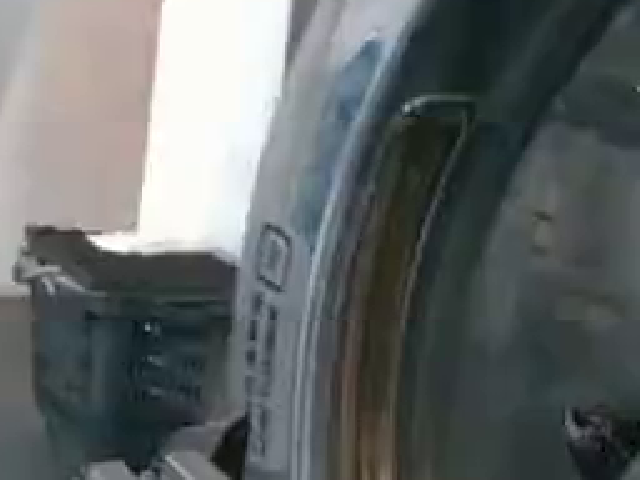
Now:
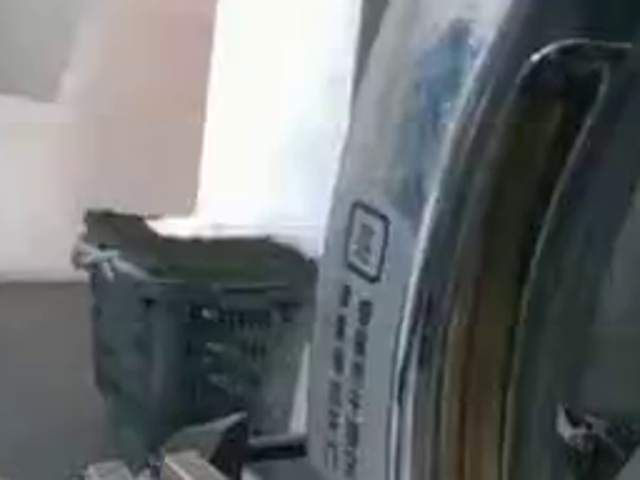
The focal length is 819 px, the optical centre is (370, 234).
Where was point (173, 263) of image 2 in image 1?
[116, 279]
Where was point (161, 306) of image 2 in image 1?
[103, 321]
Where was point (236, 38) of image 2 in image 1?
[179, 58]
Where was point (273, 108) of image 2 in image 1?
[216, 127]
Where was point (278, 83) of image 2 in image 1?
[221, 103]
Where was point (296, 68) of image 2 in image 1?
[238, 88]
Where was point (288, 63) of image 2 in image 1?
[230, 83]
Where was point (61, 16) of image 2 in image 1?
[4, 35]
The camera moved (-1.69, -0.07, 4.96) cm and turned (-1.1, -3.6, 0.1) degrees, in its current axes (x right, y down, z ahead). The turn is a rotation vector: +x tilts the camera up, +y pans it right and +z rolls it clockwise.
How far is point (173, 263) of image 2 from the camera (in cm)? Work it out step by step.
Match in image 1: (116, 279)
Lens distortion: small
With the camera's turn undone = (116, 279) rotated by (1.1, 3.6, -0.1) degrees = (172, 263)
Shift in x = 172 - 173 = -1 px, too small to triangulate
Estimated depth ~ 142.6 cm
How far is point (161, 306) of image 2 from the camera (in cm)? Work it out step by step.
Match in image 1: (103, 321)
Lens distortion: small
With the camera's turn undone = (103, 321) rotated by (1.1, 3.6, -0.1) degrees = (159, 304)
Shift in x = 159 - 161 = -2 px, too small to triangulate
Estimated depth ~ 141.2 cm
